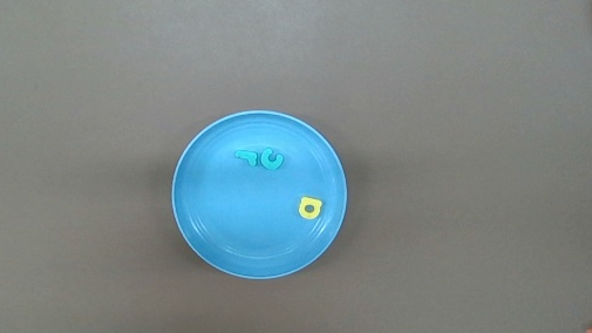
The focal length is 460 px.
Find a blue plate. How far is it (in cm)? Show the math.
Position in the image: (259, 185)
Edges: (172, 195), (346, 195)
Size in pixels = 346 - 172 = 174 px
Physical size ≈ 19.8 cm
Depth = focal length × physical size / size in pixels = 460 × 19.8 / 174 = 52.3 cm
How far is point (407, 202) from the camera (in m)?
0.533
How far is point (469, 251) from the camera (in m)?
0.544
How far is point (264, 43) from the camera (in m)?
0.498
